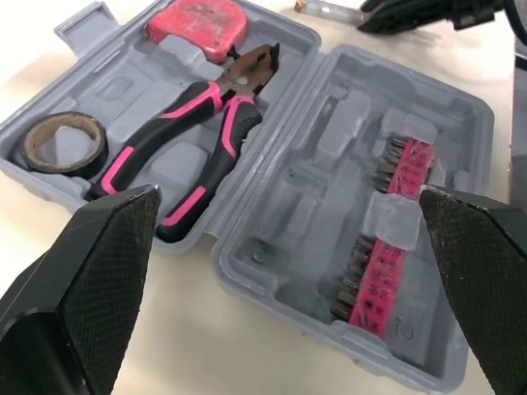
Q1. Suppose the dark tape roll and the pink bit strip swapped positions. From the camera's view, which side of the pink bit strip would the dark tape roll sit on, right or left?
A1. right

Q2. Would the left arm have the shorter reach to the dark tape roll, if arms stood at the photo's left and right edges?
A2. yes

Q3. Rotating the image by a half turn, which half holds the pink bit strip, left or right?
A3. right

